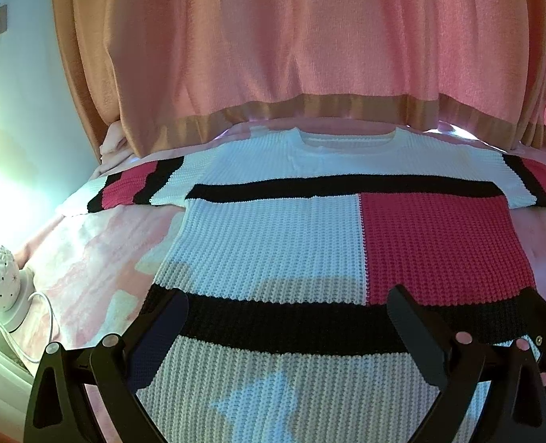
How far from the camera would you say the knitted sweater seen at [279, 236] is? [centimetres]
27.4 centimetres

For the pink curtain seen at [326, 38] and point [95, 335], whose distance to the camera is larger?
the pink curtain seen at [326, 38]

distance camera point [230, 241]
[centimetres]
28.2 centimetres

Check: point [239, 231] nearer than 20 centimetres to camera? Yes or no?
no

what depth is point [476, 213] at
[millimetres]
239 millimetres

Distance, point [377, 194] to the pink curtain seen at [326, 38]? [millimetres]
292 millimetres

